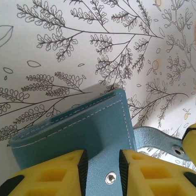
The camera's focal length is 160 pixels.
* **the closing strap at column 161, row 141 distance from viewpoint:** 127mm
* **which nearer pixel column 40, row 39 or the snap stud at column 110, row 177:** pixel column 40, row 39
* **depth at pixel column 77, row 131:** 91mm
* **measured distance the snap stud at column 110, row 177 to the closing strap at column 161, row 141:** 50mm
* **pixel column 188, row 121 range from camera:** 200mm
